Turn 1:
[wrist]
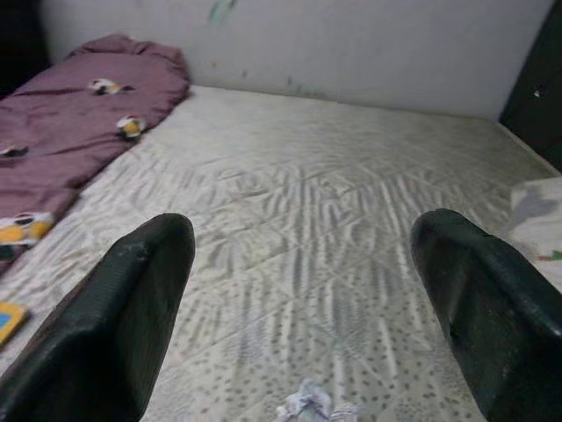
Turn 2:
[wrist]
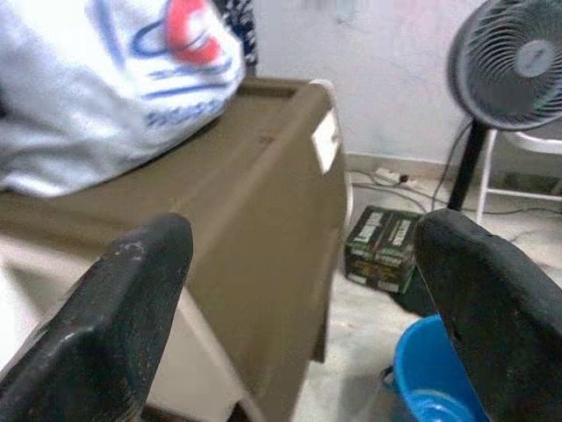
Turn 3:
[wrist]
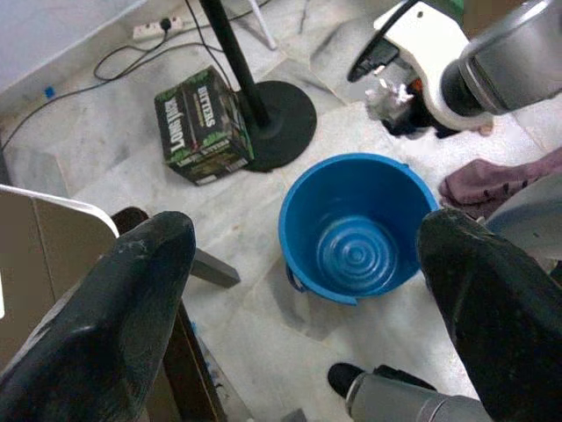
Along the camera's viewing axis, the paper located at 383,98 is 13 in out.
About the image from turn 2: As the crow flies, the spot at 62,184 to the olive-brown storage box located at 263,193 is 6 in.
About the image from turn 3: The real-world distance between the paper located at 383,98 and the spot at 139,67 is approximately 41 in.
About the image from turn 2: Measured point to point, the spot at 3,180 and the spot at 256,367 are 9 in apart.
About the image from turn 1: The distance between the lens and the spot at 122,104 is 41 in.
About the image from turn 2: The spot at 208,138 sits 14 in from the camera.
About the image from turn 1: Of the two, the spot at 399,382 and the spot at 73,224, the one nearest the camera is the spot at 399,382.
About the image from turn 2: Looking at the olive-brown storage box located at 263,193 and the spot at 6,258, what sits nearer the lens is the spot at 6,258.
